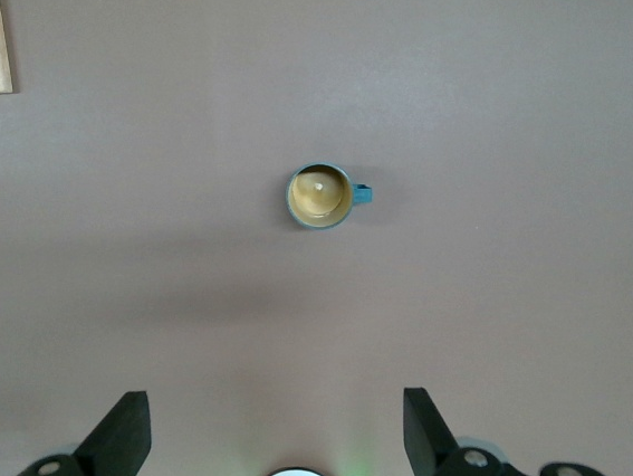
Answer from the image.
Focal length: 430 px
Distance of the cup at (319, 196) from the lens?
61.5cm.
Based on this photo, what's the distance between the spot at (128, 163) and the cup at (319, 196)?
27.9cm.
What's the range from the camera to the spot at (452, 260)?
64.0cm.
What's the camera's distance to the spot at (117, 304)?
65.4cm.
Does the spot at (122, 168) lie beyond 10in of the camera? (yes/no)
Yes.
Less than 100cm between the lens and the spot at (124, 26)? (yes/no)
Yes.
